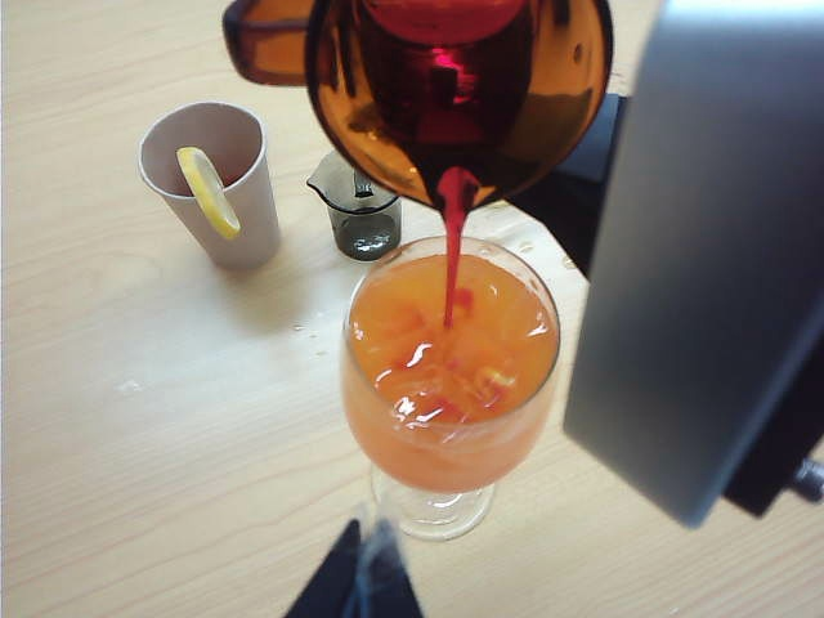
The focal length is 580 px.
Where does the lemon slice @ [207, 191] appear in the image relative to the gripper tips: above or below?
above

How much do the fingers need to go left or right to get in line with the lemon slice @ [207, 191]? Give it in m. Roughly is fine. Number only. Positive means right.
-0.10

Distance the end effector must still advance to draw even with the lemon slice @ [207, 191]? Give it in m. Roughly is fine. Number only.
0.23

